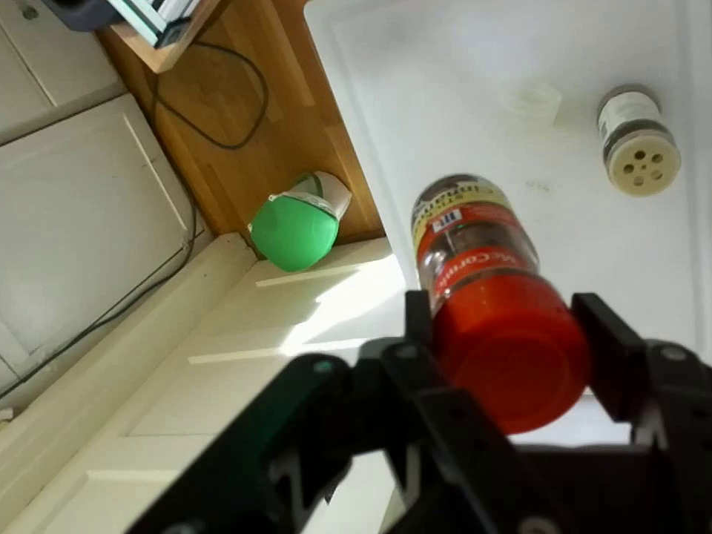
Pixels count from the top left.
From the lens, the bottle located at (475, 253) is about 164 mm away.
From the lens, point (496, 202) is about 195 mm away.
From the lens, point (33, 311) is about 1494 mm away.
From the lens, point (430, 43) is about 418 mm away.
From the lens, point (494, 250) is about 164 mm away.
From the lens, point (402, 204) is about 509 mm away.
